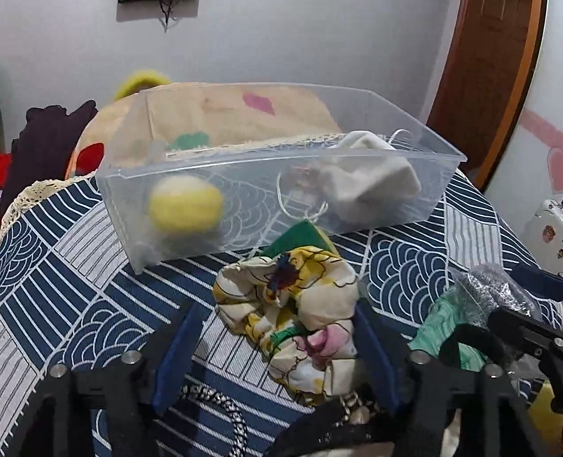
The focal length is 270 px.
The yellow-green sponge at column 303, row 236 lies at roughly 146 millimeters from the camera.
From the lens, the green cloth at column 440, row 324 is about 127 millimeters away.
Measured point to point, the white cloth pouch at column 373, row 179 and the yellow ball at column 186, row 205 are 116 millimeters apart.
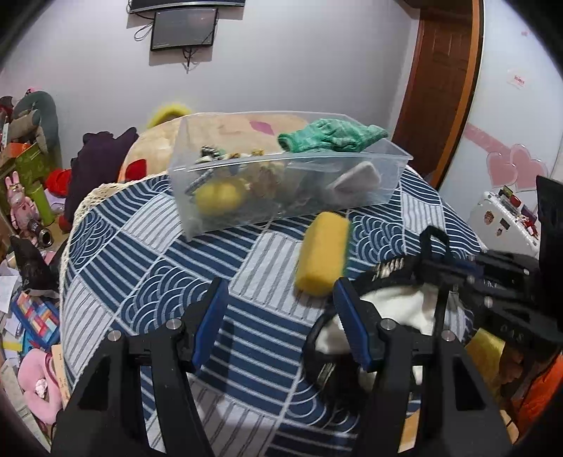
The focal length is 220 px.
The spot at pixel column 243, row 277 lies at roughly 170 millimeters from the camera.
From the lens, the blue patterned table at column 148, row 253 is about 174 millimeters away.
Measured point to point, the spot at pixel column 310, row 77 and the large tan plush at column 155, row 155 are 1407 millimeters apart.
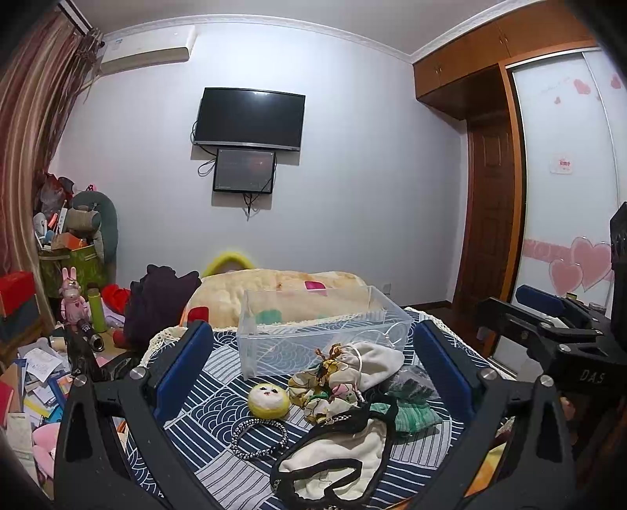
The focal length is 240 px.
The spot at pixel column 302, row 144 lies at roughly 1582 millimeters from the camera.
From the lens, the floral pouch at column 314, row 392 is about 255 millimeters away.
Measured point to point, the white drawstring pouch at column 376, row 363 and the floral pouch at column 314, row 392 are 84 millimeters apart.
